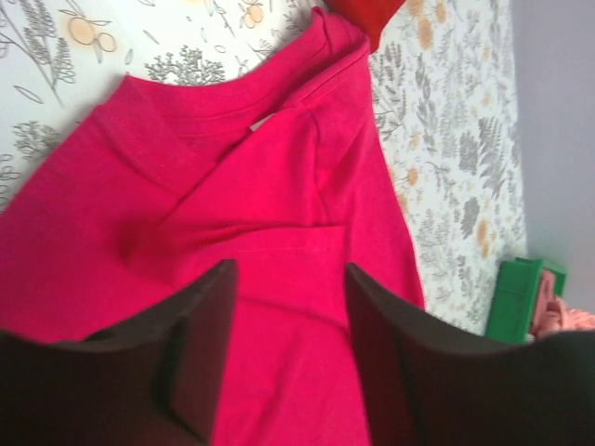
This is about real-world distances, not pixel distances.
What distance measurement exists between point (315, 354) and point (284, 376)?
3.6cm

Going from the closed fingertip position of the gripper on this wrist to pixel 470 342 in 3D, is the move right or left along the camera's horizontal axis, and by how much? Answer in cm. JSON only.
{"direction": "right", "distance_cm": 3.6}

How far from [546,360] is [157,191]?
193mm

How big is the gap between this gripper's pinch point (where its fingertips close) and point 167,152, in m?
0.099

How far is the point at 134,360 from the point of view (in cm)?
5.5

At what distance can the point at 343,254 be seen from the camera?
0.311 m

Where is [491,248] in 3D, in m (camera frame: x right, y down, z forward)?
(0.330, 0.036, 0.593)

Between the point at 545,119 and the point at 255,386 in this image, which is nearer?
the point at 255,386

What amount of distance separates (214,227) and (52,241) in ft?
0.282

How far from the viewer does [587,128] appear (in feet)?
1.804

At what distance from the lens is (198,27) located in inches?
8.08

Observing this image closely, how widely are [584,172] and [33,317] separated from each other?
0.751 meters

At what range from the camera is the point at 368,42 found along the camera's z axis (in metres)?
0.263

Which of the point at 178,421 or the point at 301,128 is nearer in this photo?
the point at 178,421

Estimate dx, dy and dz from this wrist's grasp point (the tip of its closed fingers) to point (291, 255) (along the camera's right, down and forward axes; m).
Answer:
(0.002, 0.003, 0.121)

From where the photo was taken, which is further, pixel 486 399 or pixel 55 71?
pixel 55 71

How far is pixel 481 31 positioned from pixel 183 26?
40.6 cm

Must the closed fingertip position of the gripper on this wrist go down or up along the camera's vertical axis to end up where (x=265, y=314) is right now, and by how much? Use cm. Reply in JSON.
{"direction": "down", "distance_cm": 4.7}

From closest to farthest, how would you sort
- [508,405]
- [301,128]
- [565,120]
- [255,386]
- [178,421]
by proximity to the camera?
[508,405], [178,421], [301,128], [255,386], [565,120]

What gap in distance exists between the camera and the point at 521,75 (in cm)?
55.8

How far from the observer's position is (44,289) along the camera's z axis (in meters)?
0.171

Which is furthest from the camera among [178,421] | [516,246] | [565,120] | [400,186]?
[516,246]

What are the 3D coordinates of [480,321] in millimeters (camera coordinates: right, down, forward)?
(322, 160, 612)

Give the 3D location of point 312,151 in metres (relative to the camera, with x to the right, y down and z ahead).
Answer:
(0.016, -0.054, 0.264)

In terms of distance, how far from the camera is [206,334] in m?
0.101

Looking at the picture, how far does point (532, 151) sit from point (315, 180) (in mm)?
538

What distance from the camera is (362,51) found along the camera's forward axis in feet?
0.838
